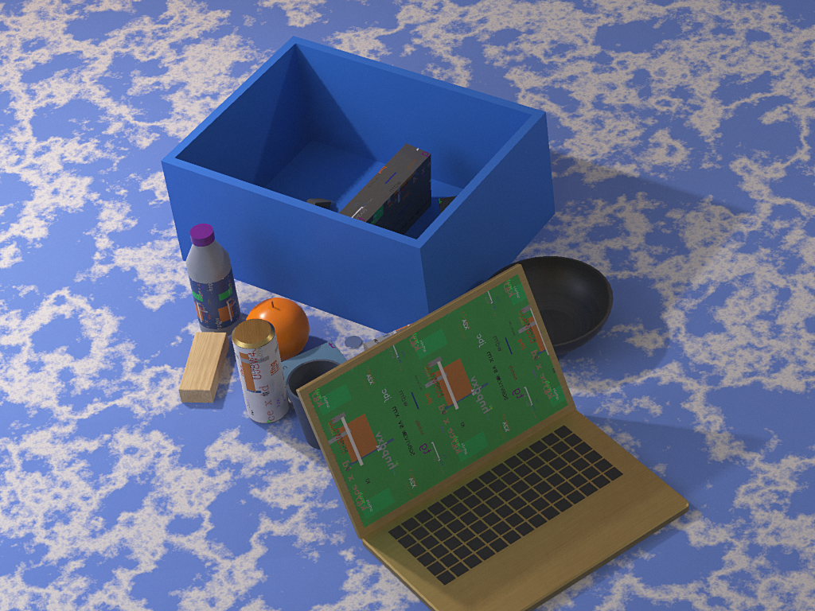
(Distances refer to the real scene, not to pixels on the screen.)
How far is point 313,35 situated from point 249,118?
0.381m

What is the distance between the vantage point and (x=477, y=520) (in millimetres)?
3004

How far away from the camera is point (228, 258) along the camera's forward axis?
325.9cm

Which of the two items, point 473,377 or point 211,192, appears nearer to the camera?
point 473,377

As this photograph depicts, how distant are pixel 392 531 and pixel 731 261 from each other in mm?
621

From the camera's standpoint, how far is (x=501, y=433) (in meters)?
3.079

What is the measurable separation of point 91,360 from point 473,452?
551 mm

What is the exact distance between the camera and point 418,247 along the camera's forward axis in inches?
123.59

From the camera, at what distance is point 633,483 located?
9.916 ft

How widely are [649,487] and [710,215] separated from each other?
1.683ft

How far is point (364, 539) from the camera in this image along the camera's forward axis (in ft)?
9.850

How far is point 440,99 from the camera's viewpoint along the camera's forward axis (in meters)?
3.393

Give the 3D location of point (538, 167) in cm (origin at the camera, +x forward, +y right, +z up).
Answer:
(334.3, 17.0, 17.9)

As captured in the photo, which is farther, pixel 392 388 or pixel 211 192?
pixel 211 192

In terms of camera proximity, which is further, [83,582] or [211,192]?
[211,192]

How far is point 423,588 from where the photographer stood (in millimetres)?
2934

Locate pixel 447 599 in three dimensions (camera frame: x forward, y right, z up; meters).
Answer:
(2.918, 0.045, -0.333)
